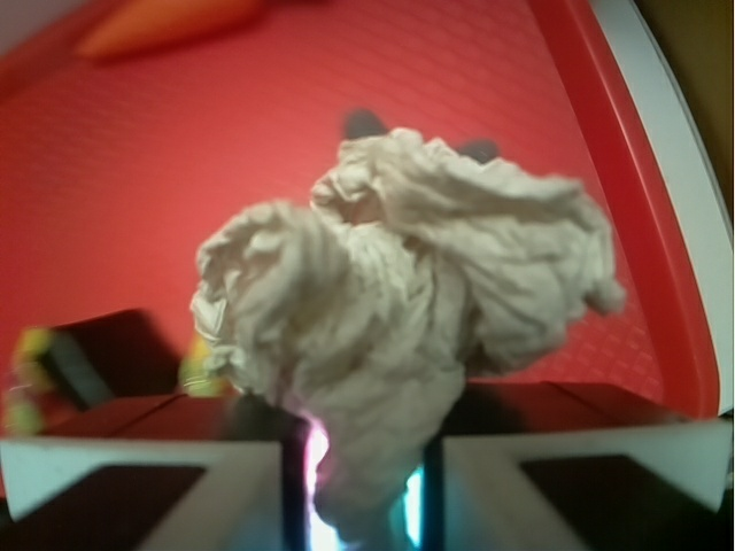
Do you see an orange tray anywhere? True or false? true
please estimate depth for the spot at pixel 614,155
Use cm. 15.5 cm
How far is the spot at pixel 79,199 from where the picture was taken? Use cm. 18.0 cm
